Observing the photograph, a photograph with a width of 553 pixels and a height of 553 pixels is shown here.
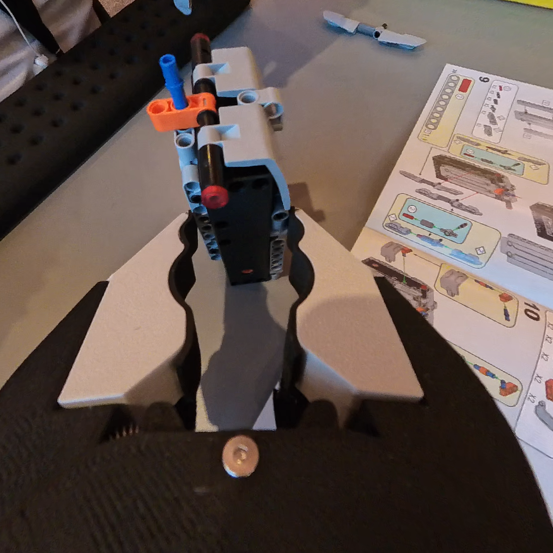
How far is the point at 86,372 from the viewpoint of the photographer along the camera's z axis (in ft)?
0.217

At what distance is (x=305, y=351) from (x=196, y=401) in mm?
120

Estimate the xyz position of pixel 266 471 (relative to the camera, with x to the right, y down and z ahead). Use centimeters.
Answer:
(-0.2, 3.0, 5.3)

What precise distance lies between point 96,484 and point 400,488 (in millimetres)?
46

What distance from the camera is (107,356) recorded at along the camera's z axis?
7.0cm

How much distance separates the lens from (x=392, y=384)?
71mm

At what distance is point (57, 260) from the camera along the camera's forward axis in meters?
0.200

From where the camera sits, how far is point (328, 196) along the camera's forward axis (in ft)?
0.712

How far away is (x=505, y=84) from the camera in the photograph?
0.250m

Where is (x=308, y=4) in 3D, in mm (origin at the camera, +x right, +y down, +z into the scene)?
(33, -284, 296)

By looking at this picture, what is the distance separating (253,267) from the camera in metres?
0.169

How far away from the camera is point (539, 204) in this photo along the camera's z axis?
19.8 centimetres

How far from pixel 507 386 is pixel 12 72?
1.383ft

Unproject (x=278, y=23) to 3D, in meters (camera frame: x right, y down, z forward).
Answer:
(0.001, -0.256, 0.286)

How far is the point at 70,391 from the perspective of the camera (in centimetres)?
6.3

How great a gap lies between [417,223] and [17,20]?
1.151ft
